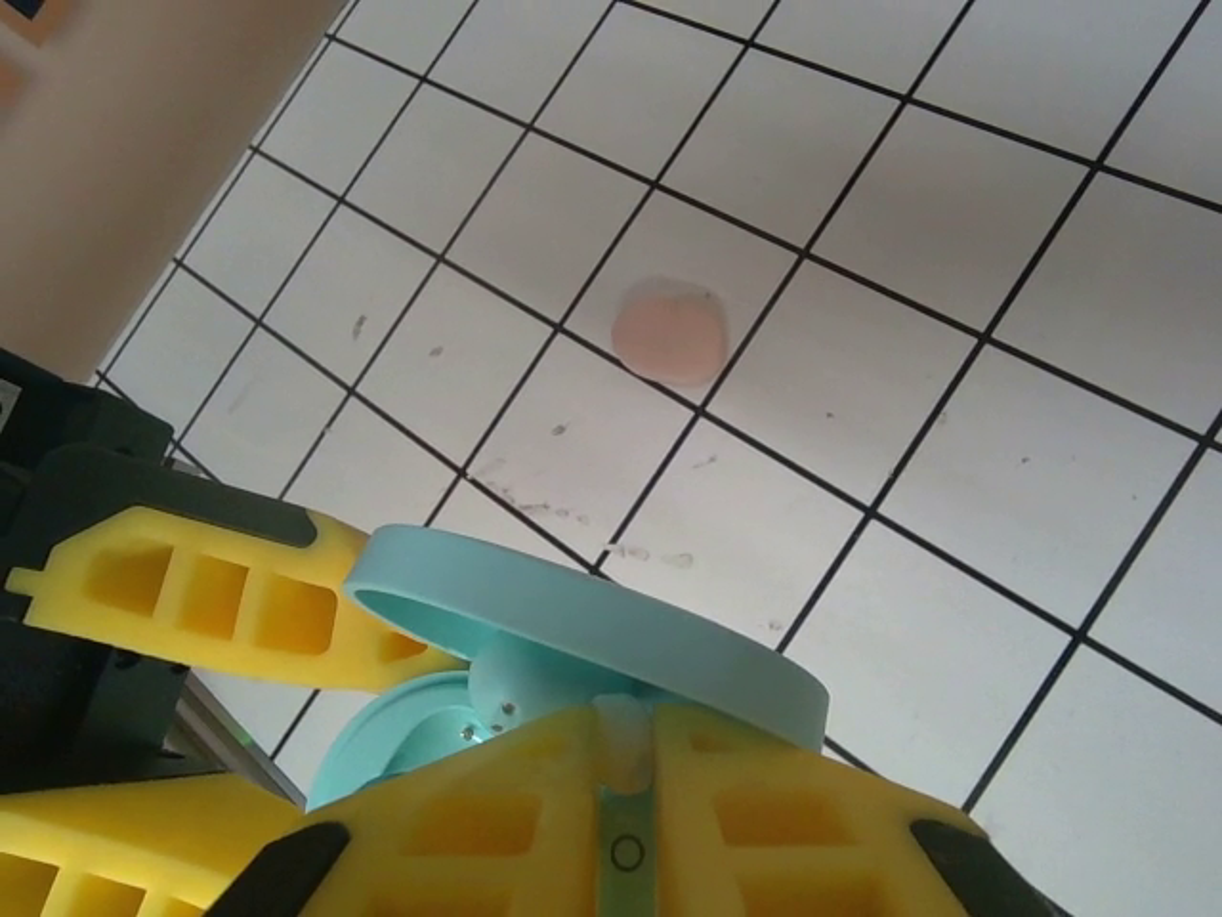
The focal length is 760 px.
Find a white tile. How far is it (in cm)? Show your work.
Position in the image: (948, 214)
Opposite edges: (867, 169), (1033, 252)
Apparent size = sqrt((1033 - 867)^2 + (252 - 169)^2) = 186 px
True size ≈ 9.3 cm
Depth = focal length * true size / apparent size = 760 * 9.3 / 186 = 38.0 cm
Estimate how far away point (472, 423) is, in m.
0.44
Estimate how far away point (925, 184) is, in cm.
38.5
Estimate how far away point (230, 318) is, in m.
0.52
